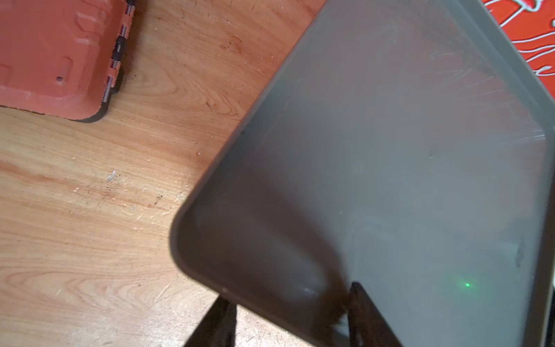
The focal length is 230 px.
| depth to the spot at pixel [431, 35] | 5.0 inches |
| depth reading for the spot at pixel [28, 139] | 9.2 inches |
| the spot at pixel [441, 264] → the spot at pixel [28, 139] length | 13.6 inches |
| the spot at pixel [441, 264] camera distance | 4.5 inches |
| the spot at pixel [107, 69] z-depth | 8.9 inches |
